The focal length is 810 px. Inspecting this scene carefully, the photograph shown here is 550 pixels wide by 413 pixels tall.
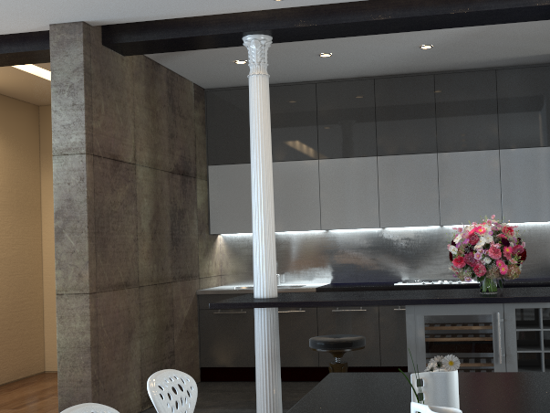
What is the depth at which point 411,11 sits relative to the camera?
224 inches

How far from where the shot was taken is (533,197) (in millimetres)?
7715

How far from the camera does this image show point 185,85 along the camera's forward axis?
26.3ft

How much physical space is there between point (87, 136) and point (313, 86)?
3022mm

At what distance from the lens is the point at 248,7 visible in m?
5.73

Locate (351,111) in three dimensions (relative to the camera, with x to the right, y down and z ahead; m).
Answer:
(0.78, -0.96, 8.18)

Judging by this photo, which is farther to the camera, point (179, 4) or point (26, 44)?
point (26, 44)

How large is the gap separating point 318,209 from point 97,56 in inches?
117

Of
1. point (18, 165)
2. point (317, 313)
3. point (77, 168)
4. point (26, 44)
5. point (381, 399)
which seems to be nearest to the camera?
point (381, 399)

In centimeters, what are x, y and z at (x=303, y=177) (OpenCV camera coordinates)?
(29, -29, 828)

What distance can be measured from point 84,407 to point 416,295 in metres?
3.45

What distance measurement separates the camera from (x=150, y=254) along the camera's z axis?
22.9 feet

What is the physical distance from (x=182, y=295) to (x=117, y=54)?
2.39 metres

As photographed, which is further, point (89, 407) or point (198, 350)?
point (198, 350)

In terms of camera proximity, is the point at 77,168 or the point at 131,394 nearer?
the point at 77,168

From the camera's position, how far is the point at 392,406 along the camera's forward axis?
2.86m

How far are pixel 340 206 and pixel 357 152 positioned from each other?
1.89 feet

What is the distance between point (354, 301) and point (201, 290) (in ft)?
9.86

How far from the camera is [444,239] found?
8.26m

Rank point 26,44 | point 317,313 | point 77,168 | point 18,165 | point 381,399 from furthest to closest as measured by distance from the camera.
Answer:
1. point 18,165
2. point 317,313
3. point 26,44
4. point 77,168
5. point 381,399

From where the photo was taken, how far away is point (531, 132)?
7744mm

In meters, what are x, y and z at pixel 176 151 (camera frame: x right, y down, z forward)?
(-0.93, -0.52, 7.69)

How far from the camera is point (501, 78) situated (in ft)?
25.7
